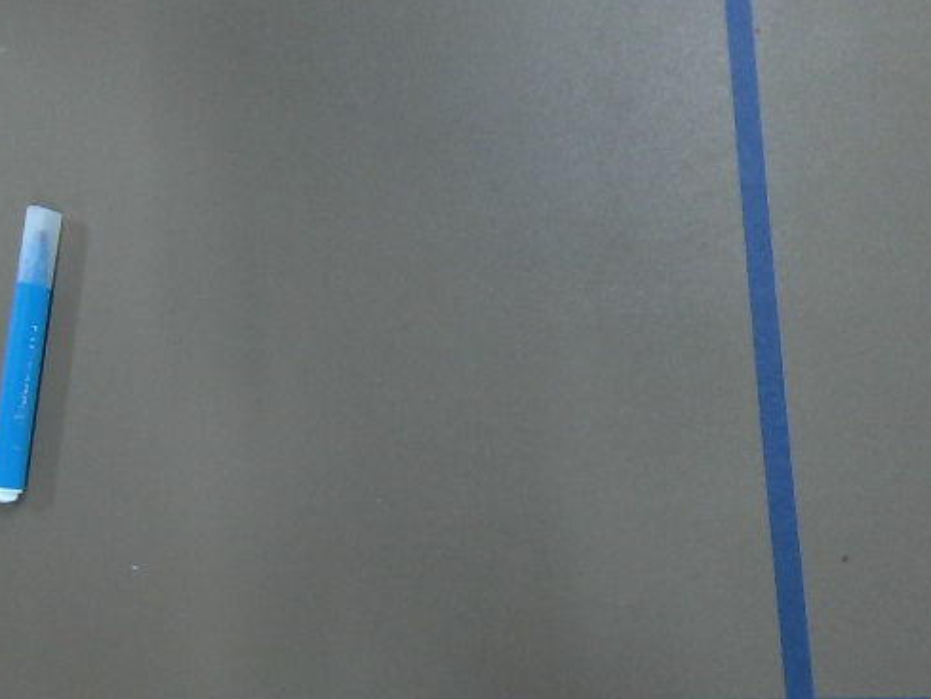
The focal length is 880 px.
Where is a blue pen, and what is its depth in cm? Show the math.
Location: (40, 229)
Edge pixels: (3, 502), (44, 208)
Apparent size = √((44 − 3)² + (502 − 208)²) = 297 px
True size ≈ 13.4 cm
Depth = focal length × true size ÷ apparent size = 880 × 13.4 ÷ 297 = 39.7 cm
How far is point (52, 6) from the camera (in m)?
0.419
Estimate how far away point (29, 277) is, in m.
0.394
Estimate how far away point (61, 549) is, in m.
0.391
